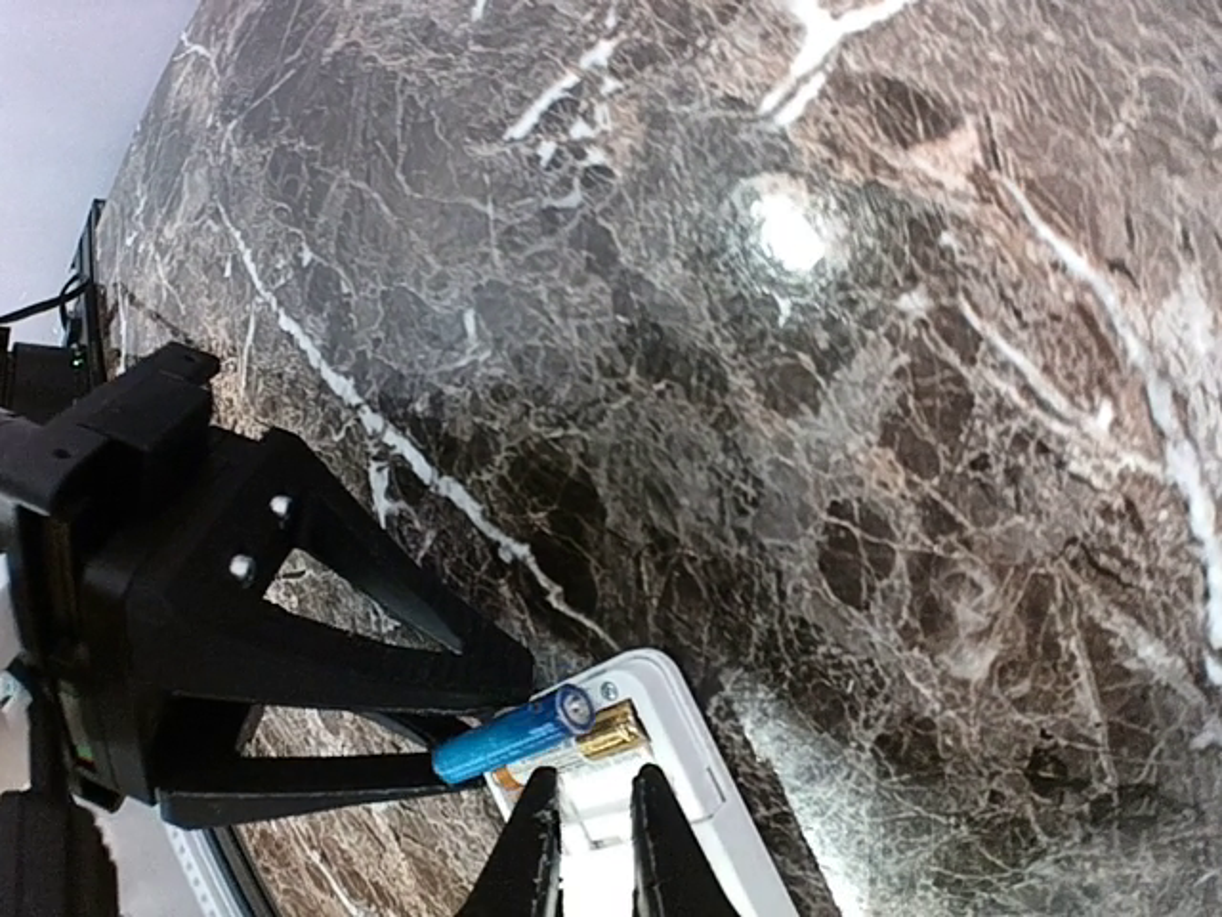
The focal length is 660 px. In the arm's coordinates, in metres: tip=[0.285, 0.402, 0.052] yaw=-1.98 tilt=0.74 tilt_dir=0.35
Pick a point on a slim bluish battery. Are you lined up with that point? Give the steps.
Slim bluish battery: pixel (554, 717)
Going straight down, the gripper lands at: (672, 740)
Offset right in the image ≈ -0.020 m
Offset up in the image ≈ 0.004 m
Image right, in the arm's axes = (cos(yaw), sin(yaw)) = (cos(-1.98), sin(-1.98)) = (-0.398, -0.917)
Image up, in the arm's axes = (-sin(yaw), cos(yaw)) = (0.917, -0.398)
Move = offset right × image right + offset up × image up = -0.020 × (-0.398, -0.917) + 0.004 × (0.917, -0.398) = (0.012, 0.017) m
New position = tip + move = (0.285, 0.402) + (0.012, 0.017) = (0.297, 0.419) m
Distance to move = √(0.012² + 0.017²) = 0.021 m
Lined up (within 0.02 m)? 0.021 ≥ 0.02, so no
